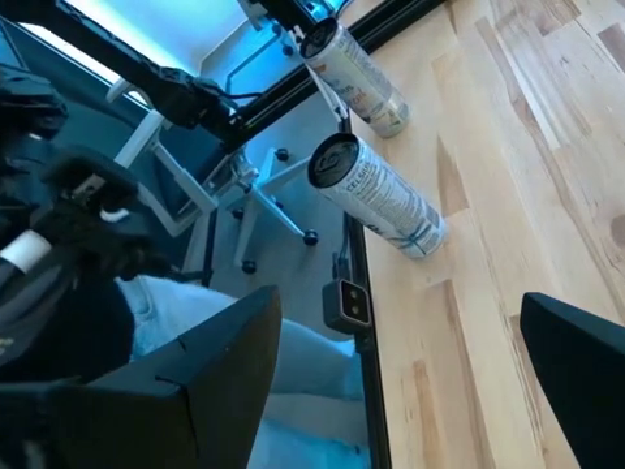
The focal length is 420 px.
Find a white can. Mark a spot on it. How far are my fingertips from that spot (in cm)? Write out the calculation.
Where the fingertips would meet: pixel (411, 308), depth ≈ 10.9 cm
White can: pixel (353, 176), depth ≈ 34.4 cm
Forward = object depth − fingertip depth = 34.4 − 10.9 = 23.5 cm
Right of the fingertips ≈ -2.4 cm
Down from the fingertips ≈ -6.7 cm
Distance = √(forward² + right² + down²) = √(23.5² + (-2.4)² + (-6.7)²) = 24.6 cm
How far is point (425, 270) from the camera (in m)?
0.449
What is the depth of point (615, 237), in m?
0.351
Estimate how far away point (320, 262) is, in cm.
175.9
